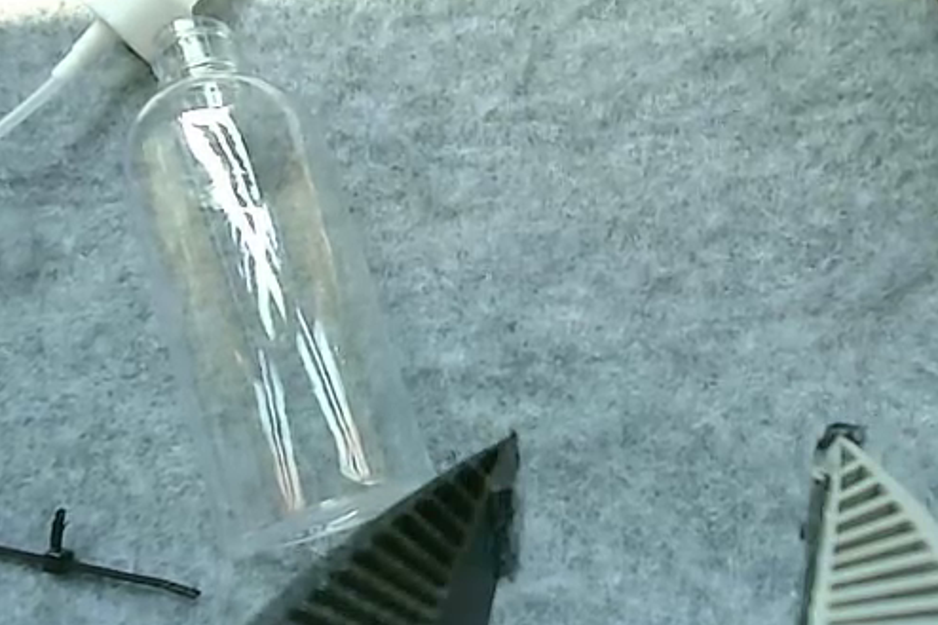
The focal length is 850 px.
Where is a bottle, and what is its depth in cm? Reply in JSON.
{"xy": [266, 301], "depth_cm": 19.1}
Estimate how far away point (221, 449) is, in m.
0.192
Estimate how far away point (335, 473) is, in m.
0.186
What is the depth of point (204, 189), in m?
0.170
